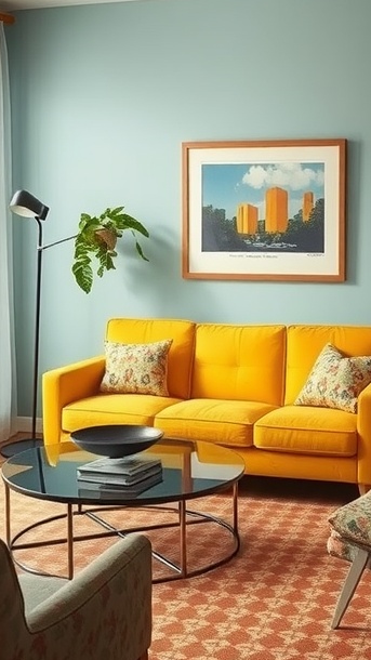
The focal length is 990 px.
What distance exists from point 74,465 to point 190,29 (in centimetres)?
297

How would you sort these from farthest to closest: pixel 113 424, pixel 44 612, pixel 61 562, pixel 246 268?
pixel 246 268
pixel 113 424
pixel 61 562
pixel 44 612

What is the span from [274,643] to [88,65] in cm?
402

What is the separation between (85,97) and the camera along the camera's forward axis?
6.24 meters

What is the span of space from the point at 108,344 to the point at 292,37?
211 cm

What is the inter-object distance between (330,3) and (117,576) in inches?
160

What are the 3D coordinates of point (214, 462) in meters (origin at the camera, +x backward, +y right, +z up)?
(-4.23, 0.13, -0.56)

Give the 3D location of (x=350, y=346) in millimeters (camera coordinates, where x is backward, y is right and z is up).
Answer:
(-5439, 915, -93)

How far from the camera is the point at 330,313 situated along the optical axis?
583cm

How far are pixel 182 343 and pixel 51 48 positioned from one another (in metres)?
2.12

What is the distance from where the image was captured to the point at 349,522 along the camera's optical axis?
133 inches

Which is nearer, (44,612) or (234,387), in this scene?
(44,612)

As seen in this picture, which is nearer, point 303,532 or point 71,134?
point 303,532

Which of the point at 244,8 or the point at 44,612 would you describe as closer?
the point at 44,612

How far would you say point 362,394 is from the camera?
15.7ft

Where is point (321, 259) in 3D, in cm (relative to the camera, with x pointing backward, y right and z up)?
(-577, 80, 42)

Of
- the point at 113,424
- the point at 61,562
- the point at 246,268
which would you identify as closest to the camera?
the point at 61,562

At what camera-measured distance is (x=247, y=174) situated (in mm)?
5872

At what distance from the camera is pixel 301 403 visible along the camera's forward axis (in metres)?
5.27

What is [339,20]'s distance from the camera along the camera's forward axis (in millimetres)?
5589

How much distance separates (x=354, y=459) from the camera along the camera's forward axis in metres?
4.85

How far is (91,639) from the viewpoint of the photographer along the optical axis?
7.98ft

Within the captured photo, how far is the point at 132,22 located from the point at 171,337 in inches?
78.0
